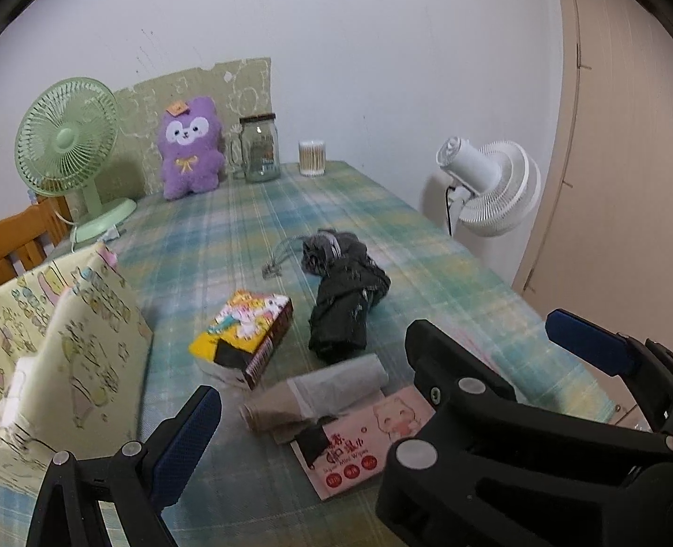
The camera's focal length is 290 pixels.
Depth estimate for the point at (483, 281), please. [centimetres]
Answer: Maybe 28.1 centimetres.
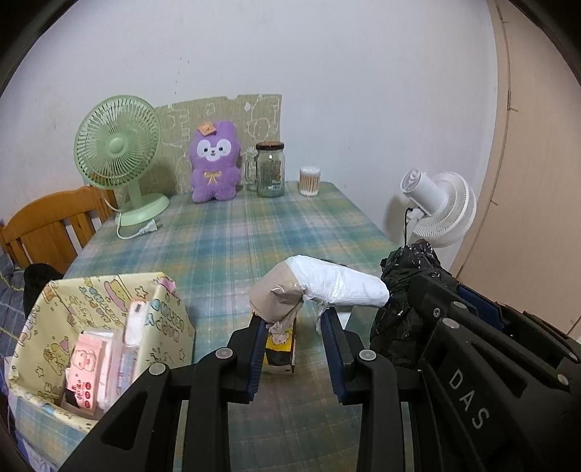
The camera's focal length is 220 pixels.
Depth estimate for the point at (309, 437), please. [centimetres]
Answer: Maybe 15.3 centimetres.
